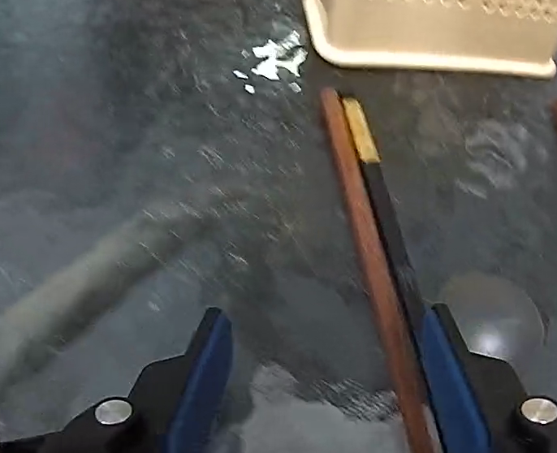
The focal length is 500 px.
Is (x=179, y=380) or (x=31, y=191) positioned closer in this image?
(x=179, y=380)

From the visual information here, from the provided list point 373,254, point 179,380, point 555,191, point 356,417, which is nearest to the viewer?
point 179,380

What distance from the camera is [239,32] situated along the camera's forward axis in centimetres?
22.9

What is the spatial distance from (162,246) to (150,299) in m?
0.019

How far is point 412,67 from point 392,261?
10.8 cm

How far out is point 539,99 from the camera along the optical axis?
0.222m

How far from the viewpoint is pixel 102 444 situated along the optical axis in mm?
71

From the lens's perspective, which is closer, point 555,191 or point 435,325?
point 435,325

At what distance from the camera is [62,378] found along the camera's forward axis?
0.435 feet

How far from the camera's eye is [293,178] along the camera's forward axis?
0.180m

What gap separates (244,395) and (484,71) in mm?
193

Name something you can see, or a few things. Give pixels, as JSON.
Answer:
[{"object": "gold band", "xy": [360, 132]}]

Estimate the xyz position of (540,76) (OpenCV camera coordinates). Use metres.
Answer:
(0.138, -0.078, 0.229)

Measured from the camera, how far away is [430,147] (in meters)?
0.195

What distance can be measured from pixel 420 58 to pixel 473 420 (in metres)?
0.186

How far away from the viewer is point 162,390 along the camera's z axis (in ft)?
0.289

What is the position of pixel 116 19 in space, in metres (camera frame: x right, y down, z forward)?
(-0.086, -0.104, 0.232)

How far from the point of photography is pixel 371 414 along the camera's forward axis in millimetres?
134
